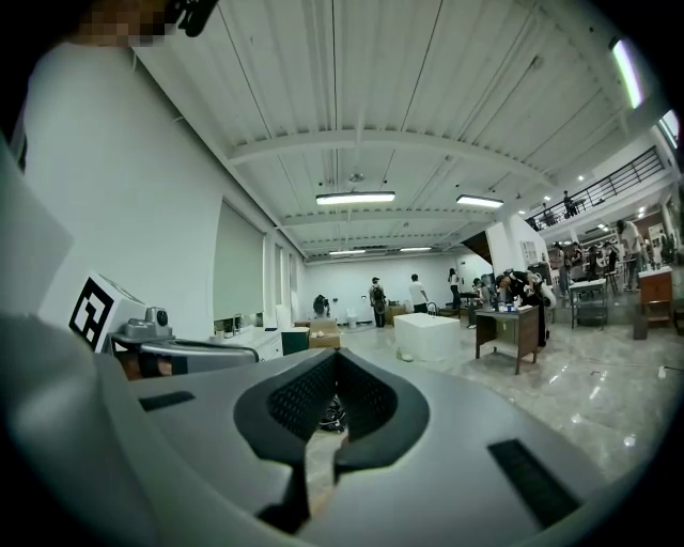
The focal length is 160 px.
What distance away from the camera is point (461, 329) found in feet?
10.914

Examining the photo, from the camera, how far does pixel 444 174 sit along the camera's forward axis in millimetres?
2055

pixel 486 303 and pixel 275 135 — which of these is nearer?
pixel 275 135

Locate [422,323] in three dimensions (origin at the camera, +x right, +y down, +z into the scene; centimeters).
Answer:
(146.9, 93.4, 258.2)

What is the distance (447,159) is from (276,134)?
221.7cm

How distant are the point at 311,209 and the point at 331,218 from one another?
1.505 feet

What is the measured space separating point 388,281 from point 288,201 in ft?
11.414

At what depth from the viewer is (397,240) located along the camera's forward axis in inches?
177.63

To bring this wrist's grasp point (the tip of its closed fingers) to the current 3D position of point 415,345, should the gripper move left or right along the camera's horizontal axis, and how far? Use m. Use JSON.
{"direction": "right", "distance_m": 1.287}

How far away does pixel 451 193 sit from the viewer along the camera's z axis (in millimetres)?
2547

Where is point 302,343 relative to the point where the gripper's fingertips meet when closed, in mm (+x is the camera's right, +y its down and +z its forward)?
(-598, 1164, 2401)

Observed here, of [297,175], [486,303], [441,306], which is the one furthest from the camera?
[441,306]

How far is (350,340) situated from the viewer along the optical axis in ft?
12.783

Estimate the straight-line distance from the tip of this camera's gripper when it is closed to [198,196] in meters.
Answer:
1.954

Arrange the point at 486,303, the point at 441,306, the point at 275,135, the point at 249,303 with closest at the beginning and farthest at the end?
the point at 275,135
the point at 249,303
the point at 486,303
the point at 441,306

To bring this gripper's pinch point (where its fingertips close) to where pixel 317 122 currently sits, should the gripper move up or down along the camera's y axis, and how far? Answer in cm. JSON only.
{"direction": "up", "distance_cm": 156.5}

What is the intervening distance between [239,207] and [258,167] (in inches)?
26.30

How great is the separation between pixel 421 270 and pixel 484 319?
116.40 inches

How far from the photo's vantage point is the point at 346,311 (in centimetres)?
466.1

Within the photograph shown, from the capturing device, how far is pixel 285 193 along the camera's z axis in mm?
2468

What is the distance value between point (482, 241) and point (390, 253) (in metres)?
3.139

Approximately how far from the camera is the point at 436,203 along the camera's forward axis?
9.628 ft

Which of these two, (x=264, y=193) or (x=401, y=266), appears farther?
(x=401, y=266)

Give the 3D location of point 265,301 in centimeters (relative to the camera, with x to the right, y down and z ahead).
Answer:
(-142.7, 61.0, 292.7)

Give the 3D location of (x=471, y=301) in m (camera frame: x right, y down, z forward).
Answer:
(3.356, 0.799, 3.370)

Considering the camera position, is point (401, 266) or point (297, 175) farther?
point (401, 266)

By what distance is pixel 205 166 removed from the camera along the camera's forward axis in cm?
125.1
